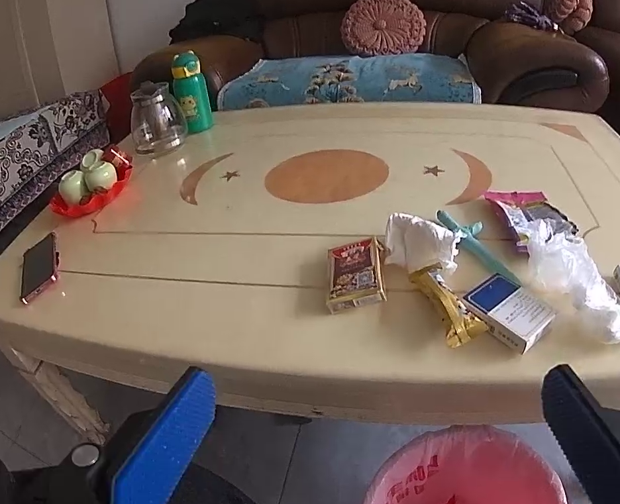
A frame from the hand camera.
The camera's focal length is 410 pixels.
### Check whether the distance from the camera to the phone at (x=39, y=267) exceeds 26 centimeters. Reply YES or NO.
YES

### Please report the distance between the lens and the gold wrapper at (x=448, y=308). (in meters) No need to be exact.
0.37 meters

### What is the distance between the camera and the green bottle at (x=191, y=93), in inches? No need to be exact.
35 inches

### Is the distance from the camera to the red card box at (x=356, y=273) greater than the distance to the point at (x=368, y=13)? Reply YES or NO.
NO

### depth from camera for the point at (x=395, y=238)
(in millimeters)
460 millimeters

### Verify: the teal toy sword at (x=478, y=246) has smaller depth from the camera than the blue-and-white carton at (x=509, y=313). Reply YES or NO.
NO

